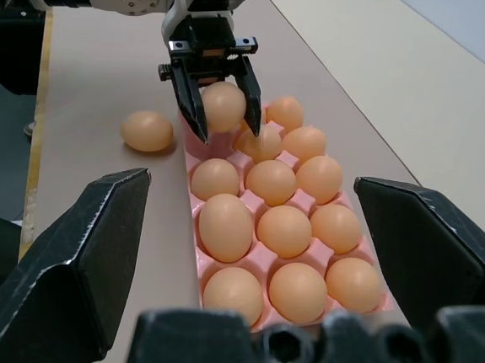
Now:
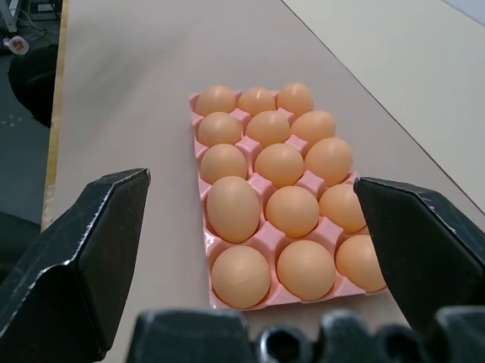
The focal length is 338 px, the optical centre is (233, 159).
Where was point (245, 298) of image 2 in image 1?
hidden
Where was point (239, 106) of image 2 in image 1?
hidden
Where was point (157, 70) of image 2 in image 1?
[145, 73]
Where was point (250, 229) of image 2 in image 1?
[243, 249]
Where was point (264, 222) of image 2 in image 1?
[256, 242]
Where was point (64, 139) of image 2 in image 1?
[46, 144]
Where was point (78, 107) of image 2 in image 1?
[62, 109]
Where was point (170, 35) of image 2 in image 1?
[159, 37]
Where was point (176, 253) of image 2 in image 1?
[164, 271]
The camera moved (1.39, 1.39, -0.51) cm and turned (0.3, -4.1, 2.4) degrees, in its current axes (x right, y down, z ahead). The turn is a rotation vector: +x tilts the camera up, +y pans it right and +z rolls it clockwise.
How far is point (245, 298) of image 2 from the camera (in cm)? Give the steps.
In image 1: hidden, so can't triangulate
Estimated depth ≈ 20.2 cm
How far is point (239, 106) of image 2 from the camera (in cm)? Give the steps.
In image 1: hidden, so can't triangulate
Estimated depth ≈ 34.3 cm
